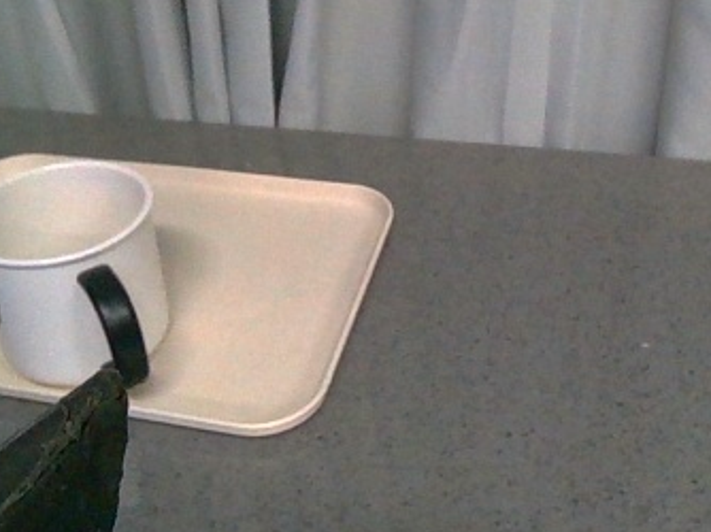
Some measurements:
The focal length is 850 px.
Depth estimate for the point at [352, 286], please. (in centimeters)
51.5
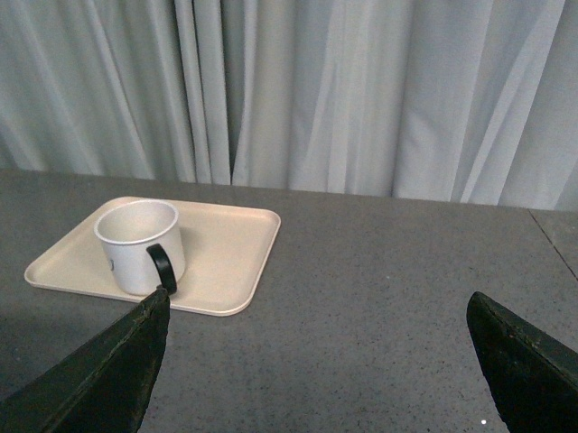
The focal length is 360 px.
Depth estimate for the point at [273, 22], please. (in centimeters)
51.6
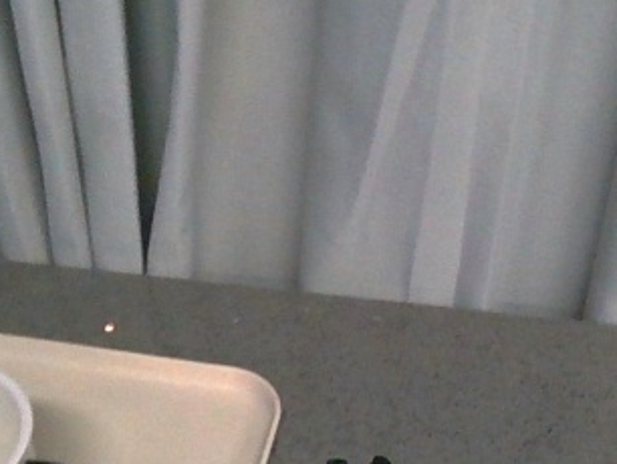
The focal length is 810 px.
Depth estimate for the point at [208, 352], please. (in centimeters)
49.3
